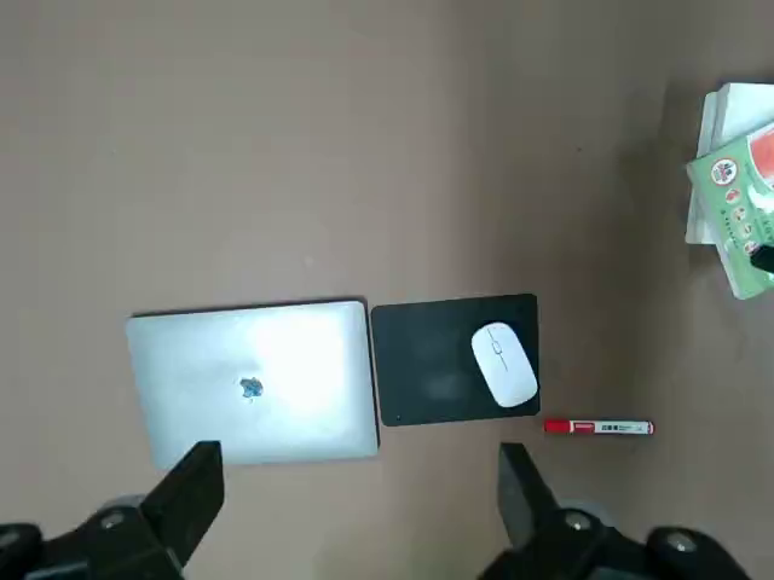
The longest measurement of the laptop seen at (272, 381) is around 0.306 m.
